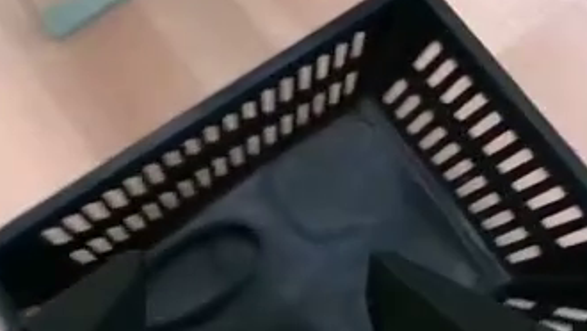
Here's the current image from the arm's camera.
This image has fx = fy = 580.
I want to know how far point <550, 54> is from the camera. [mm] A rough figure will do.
243 millimetres

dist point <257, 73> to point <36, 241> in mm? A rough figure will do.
80 millimetres

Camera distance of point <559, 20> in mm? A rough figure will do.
247 millimetres

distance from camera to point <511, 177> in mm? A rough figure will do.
190 millimetres

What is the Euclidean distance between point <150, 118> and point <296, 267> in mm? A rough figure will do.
79 millimetres

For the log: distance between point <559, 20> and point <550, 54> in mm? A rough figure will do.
16 millimetres

